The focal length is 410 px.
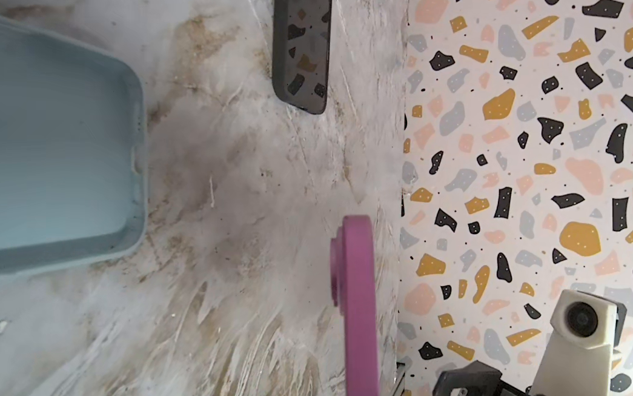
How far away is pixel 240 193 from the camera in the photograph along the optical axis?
26.4 centimetres

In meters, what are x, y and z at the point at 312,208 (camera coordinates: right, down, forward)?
(-0.002, 0.010, 0.360)

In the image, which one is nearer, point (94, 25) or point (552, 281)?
point (94, 25)

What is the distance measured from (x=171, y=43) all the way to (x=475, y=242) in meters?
0.623

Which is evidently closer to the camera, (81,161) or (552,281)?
(81,161)

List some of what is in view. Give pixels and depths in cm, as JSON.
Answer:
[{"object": "magenta strip", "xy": [358, 333], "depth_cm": 9.3}]

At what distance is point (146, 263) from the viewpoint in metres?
0.200

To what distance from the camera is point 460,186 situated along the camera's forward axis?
70.8cm

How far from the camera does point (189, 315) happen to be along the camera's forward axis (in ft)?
0.738

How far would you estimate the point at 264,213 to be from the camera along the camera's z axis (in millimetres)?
289

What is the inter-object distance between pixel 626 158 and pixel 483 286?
30.3 cm

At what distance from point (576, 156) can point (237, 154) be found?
607mm

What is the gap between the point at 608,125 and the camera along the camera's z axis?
23.99 inches

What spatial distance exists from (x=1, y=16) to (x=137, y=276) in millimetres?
102

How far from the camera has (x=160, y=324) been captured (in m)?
0.208

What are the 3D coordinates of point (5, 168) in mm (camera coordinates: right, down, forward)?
(-99, -9, 147)

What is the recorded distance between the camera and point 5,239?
14.7 cm

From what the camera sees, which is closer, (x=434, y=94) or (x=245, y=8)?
(x=245, y=8)
